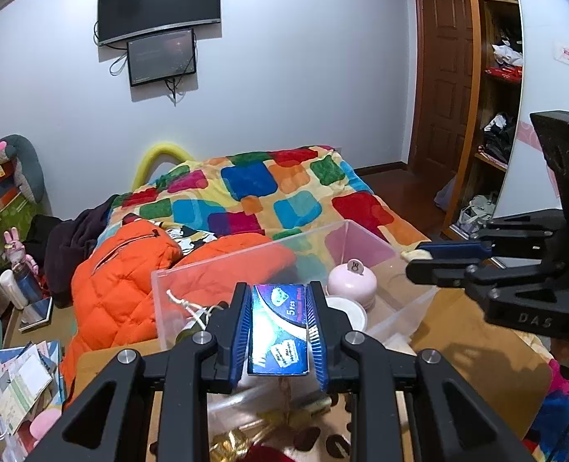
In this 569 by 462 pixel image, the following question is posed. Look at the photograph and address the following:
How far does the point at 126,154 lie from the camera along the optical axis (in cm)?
129.8

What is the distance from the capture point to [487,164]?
1.17 meters

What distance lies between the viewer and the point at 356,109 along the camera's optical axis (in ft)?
5.97

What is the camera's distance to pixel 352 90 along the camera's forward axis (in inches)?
67.38

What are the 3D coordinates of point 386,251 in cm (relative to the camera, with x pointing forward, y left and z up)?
(27.5, -11.8, -2.4)

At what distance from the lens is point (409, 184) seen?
2.07m

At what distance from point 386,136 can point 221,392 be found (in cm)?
243.9

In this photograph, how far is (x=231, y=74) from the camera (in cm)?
132.4

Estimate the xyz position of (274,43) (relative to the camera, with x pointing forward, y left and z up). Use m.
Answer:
(1.306, 0.057, 1.201)

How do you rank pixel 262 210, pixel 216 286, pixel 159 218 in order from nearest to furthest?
pixel 216 286 → pixel 159 218 → pixel 262 210

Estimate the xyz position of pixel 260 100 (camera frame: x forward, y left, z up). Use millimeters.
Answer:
(1499, 153, 850)

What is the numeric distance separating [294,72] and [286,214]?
4.153 ft

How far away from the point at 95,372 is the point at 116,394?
246mm

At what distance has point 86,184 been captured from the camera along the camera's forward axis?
1.24m

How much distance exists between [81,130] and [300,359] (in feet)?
5.56

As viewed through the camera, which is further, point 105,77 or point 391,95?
point 391,95

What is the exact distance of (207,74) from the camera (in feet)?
4.14

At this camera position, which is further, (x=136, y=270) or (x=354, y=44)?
(x=354, y=44)

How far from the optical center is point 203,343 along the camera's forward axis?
75 millimetres

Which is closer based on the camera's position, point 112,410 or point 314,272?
point 112,410

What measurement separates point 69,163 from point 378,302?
1754 millimetres

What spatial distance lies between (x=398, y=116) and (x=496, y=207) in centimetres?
139.2

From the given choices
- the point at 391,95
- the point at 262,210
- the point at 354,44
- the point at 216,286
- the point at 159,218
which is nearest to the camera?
the point at 216,286
